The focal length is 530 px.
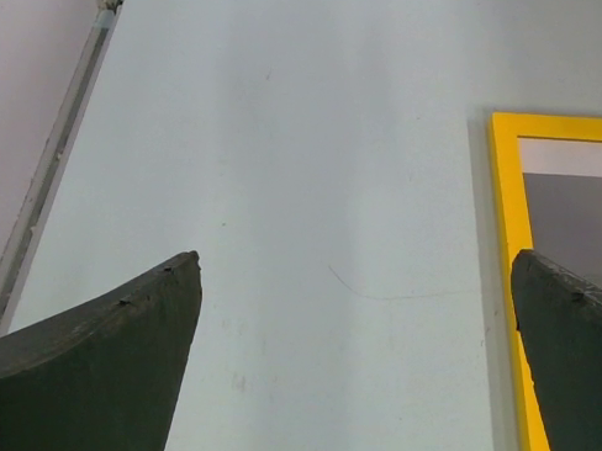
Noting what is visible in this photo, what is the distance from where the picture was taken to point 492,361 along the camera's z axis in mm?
369

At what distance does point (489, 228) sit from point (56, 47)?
44.9 centimetres

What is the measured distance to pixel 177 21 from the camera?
22.31 inches

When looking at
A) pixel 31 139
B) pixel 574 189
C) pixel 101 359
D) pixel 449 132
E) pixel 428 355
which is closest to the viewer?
pixel 101 359

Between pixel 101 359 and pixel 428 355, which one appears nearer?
pixel 101 359

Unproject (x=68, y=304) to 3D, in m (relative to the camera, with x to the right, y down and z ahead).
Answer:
(-0.170, 0.058, 0.415)

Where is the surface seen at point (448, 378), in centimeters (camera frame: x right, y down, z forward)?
(10.3, 10.7, 36.6)

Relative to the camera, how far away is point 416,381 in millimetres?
367

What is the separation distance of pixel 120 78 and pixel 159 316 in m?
0.459

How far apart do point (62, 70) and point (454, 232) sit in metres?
0.418

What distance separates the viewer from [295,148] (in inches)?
18.61

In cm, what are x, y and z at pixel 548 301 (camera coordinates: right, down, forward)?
(5.6, 1.7, 11.6)

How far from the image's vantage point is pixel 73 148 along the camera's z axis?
49.0 cm

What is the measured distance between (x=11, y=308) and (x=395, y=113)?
0.350 m

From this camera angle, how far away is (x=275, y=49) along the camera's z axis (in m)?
0.536

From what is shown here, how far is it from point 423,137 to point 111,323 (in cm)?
40.8

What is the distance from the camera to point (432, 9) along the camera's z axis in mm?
557

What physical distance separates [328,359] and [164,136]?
250 millimetres

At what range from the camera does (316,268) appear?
1.360 feet

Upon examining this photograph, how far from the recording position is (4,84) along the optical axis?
47.1 cm

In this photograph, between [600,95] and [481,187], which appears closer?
[481,187]

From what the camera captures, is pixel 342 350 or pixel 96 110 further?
pixel 96 110

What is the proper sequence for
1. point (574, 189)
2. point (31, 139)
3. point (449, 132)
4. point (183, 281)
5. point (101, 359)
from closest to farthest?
point (101, 359) → point (183, 281) → point (574, 189) → point (449, 132) → point (31, 139)
